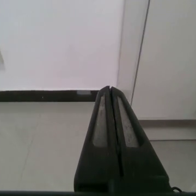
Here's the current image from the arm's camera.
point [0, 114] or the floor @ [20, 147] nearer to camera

The floor @ [20, 147]

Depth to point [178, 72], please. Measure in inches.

19.2 in

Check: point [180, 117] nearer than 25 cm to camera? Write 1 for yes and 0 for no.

0

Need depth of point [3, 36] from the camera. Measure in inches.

24.7 in

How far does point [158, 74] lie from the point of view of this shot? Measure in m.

0.486 m

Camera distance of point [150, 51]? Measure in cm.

44.2 cm

